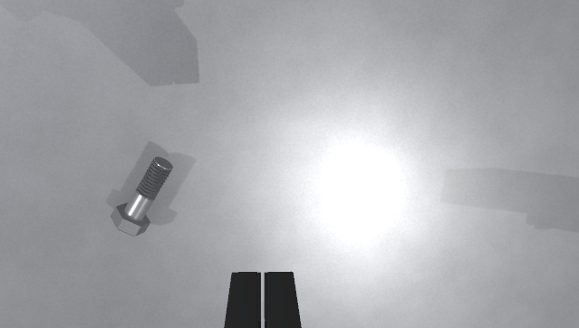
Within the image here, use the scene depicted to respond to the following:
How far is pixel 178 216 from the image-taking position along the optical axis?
0.260 m

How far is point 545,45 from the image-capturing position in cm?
25.0

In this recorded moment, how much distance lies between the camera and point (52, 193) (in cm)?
24.9

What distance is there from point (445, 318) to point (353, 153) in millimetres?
93

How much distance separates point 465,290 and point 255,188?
4.15 inches

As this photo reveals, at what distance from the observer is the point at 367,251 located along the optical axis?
277 millimetres

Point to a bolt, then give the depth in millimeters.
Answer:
[141,199], 244 millimeters

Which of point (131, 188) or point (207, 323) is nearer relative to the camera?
point (131, 188)

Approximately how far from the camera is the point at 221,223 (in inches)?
10.38

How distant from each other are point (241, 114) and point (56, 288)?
0.104 meters

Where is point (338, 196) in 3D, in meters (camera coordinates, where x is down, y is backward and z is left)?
(0.013, -0.265, -0.019)

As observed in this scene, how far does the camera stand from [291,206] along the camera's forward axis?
0.264 m

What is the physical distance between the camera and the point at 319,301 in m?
0.285

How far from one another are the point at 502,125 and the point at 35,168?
178mm

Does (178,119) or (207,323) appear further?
(207,323)

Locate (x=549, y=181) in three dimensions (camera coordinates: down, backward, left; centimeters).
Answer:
(0.7, -27.4, -10.6)

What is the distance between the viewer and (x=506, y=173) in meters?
0.270
